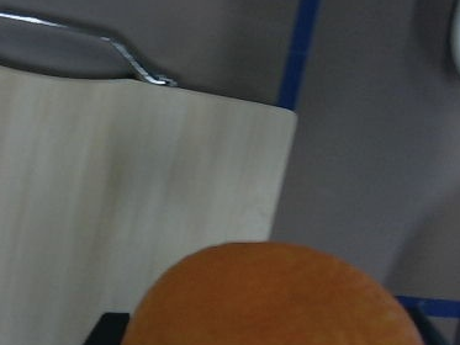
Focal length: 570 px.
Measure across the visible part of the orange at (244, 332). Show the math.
Real span ≈ 6.2 cm
Opposite edges: (126, 332), (417, 332)
Span in the image = 417 - 126 = 291 px
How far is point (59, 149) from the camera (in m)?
0.250
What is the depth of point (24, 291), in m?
0.255
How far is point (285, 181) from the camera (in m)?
0.280
